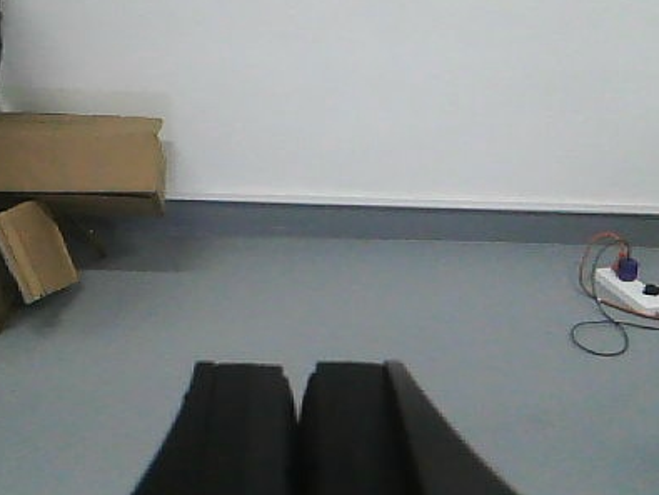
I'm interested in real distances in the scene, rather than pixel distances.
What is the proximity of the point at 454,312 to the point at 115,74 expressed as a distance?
1083mm

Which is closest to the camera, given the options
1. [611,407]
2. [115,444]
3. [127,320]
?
[115,444]

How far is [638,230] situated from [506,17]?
770mm

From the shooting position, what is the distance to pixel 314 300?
2.071 m

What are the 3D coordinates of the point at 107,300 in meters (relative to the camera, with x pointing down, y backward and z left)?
(0.130, -2.005, 0.540)

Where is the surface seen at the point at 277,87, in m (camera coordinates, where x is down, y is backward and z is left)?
(-0.434, -2.213, 0.140)

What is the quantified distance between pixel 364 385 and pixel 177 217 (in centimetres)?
229.1

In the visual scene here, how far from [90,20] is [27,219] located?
0.570 metres

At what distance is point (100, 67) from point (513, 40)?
109.7 cm

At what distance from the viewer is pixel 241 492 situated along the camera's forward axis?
0.089m

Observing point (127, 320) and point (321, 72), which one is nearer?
point (127, 320)

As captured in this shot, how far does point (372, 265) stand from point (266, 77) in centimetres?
58.9

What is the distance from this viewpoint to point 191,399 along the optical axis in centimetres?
11.2

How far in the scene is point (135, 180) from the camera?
1966 mm

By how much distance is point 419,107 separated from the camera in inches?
89.02

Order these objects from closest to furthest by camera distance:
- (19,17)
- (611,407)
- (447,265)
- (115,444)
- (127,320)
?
(115,444) < (611,407) < (127,320) < (19,17) < (447,265)

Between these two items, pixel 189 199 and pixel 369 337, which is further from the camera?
pixel 189 199

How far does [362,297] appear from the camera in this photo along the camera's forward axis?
2.105 meters

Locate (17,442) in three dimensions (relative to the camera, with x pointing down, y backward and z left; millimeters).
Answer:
(358, -1523, 572)

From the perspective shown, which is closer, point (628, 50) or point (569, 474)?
point (569, 474)

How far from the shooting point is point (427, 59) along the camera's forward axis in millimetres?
2203

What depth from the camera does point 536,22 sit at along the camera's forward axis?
217.7cm

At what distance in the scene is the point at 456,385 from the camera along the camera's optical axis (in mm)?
1789
